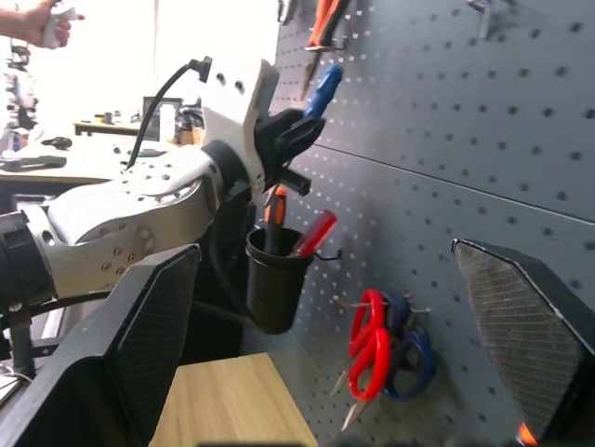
Between pixel (308, 375) and pixel (498, 44), the more distant from the lens is pixel (308, 375).
Pixel (213, 147) has a depth from the camera of 26.5 cm.
The range from the camera to pixel (566, 87) is 21.5 cm.
Measured from the camera, pixel (548, 254) is 22.2 cm away.
